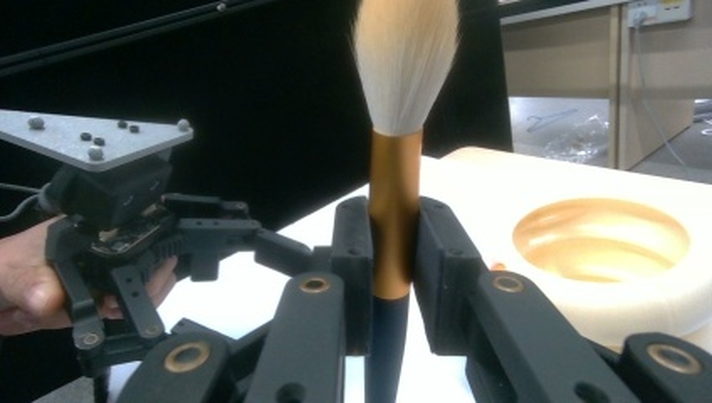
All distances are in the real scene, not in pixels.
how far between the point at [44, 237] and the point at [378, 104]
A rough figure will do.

Roughly 8 in.

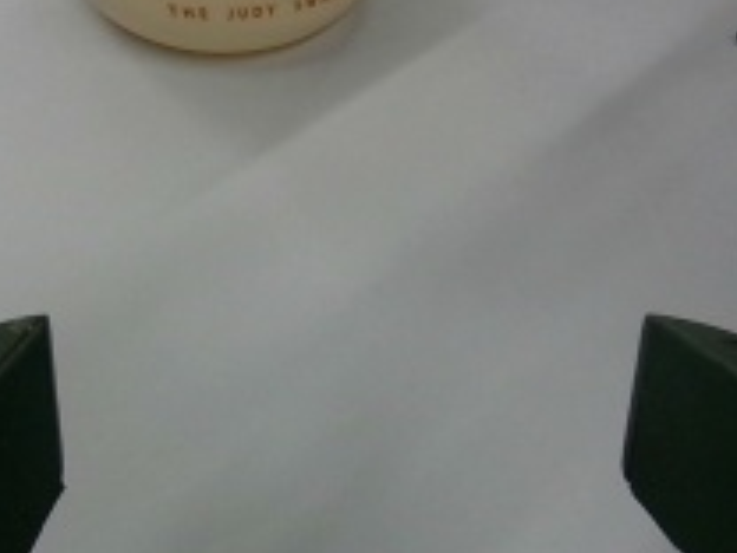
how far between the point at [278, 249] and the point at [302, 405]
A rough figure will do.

Roughly 2 in.

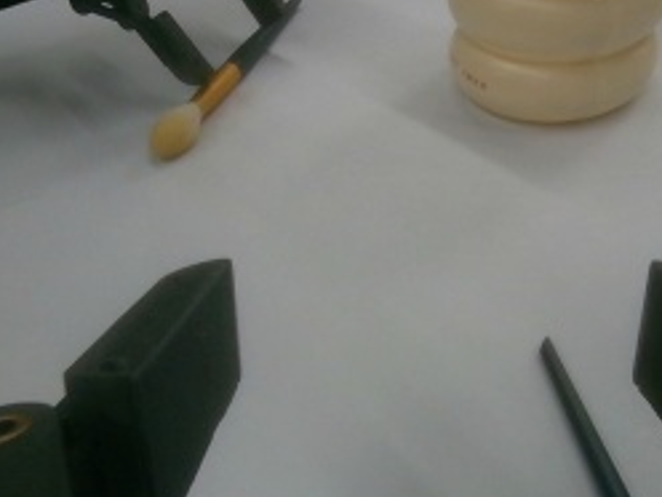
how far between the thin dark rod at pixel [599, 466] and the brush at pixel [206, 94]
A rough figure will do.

Roughly 11 in.

